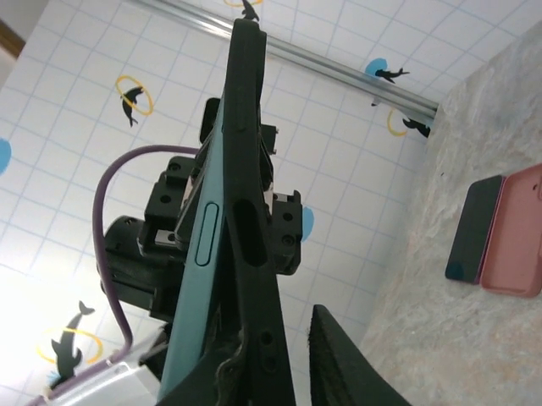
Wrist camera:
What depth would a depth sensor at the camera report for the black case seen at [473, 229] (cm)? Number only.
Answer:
43.7
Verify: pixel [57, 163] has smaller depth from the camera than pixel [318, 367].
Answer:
no
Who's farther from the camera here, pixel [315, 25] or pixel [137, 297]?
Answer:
pixel [315, 25]
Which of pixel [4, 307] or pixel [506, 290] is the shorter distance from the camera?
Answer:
pixel [506, 290]
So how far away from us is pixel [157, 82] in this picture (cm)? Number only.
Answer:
77.3
